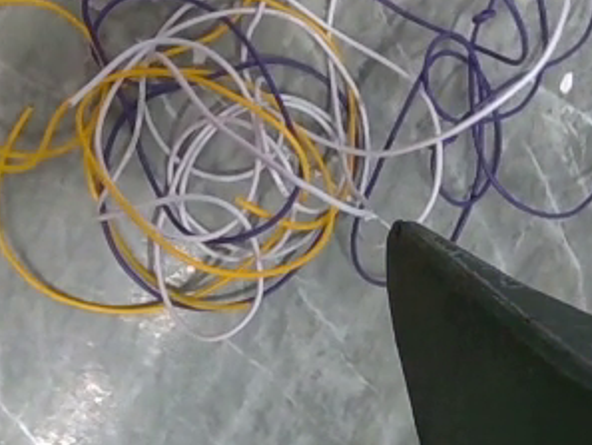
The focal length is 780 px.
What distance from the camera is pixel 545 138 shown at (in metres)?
0.31

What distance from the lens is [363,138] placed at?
283mm

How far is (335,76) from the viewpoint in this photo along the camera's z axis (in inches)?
10.83

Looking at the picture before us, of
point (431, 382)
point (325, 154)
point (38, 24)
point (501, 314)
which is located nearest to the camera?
point (501, 314)

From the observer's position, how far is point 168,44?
0.25 metres

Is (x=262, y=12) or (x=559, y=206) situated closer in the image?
(x=262, y=12)

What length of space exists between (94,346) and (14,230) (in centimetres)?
4.9

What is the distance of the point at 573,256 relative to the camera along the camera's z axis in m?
0.32

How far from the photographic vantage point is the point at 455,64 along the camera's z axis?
0.951 ft

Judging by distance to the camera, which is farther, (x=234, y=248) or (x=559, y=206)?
(x=559, y=206)

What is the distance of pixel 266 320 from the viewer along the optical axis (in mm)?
285

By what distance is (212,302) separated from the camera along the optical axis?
0.28 meters

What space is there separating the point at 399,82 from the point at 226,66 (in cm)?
6.9

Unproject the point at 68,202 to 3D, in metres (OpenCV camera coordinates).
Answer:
(-0.075, -0.006, 0.252)

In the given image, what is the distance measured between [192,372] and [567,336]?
0.20 metres

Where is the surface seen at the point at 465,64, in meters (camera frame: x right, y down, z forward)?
(0.061, -0.058, 0.291)

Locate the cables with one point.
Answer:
(276, 98)

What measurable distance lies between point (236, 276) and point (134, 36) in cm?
8.7
